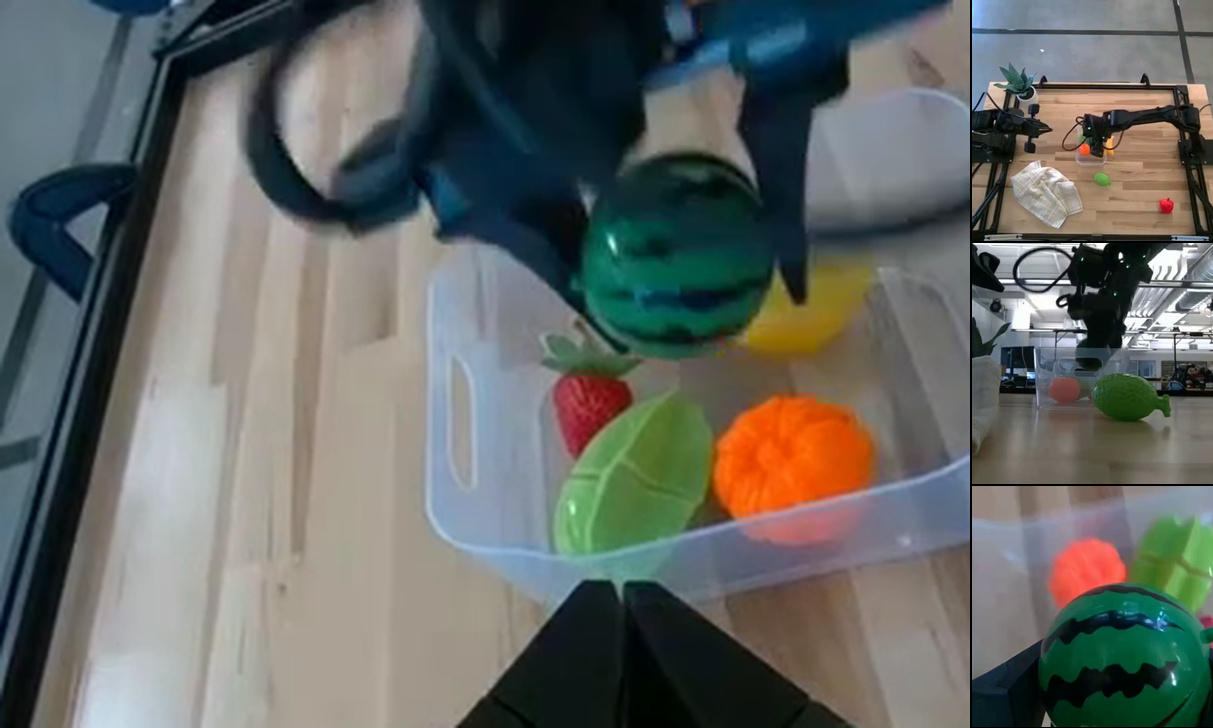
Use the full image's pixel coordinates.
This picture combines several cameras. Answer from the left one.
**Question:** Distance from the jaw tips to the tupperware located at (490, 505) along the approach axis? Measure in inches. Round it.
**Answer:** Still 9 inches.

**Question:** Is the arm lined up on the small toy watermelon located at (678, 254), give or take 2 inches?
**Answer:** Yes

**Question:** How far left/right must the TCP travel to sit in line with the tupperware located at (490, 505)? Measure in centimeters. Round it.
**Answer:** Probably 3 centimeters left.

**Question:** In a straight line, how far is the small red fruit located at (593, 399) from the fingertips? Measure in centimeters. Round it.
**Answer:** Something like 27 centimeters.

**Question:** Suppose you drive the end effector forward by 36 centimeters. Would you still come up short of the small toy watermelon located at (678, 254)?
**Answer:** No

